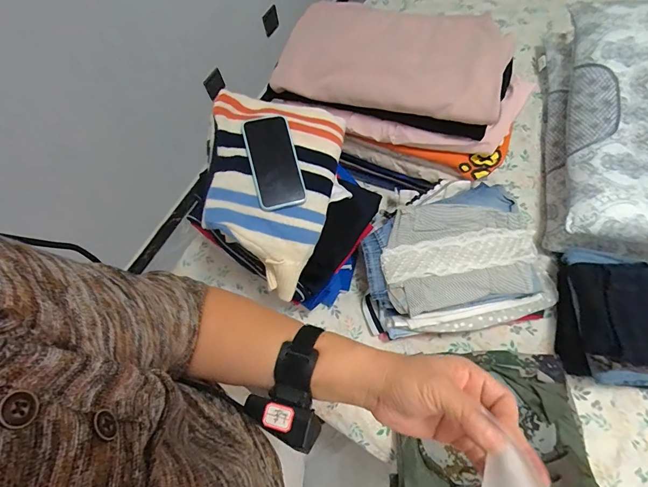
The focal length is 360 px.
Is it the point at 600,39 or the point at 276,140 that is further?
the point at 600,39

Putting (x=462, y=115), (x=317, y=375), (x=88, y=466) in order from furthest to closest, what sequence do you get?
(x=462, y=115) → (x=317, y=375) → (x=88, y=466)

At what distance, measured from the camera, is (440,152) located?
80.0 cm

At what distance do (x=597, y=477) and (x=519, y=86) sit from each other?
81.2 centimetres

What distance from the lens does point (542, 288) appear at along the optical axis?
78.5 centimetres

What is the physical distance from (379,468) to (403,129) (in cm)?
106.6

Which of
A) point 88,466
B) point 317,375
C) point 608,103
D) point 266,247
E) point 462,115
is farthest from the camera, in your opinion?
point 608,103

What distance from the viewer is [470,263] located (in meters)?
0.771

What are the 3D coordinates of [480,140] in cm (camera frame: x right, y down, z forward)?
(32.5, -21.3, 74.8)

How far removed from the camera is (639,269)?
0.716m

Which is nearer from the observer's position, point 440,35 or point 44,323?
point 44,323

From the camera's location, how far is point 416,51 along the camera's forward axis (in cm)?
79.7

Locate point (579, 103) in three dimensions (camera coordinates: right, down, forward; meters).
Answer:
(0.606, -0.332, 0.855)

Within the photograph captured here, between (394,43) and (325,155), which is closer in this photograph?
(325,155)

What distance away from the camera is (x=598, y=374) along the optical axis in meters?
0.688

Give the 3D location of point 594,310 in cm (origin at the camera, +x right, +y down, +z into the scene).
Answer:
(54.3, 13.5, 72.4)

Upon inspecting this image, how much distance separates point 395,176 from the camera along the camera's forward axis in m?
0.919

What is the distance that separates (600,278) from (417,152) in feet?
1.469

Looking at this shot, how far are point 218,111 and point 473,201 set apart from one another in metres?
0.582

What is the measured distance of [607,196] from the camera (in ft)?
2.414

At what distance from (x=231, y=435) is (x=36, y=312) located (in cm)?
22.7

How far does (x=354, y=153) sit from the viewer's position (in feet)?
2.930

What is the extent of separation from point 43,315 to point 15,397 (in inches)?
1.45
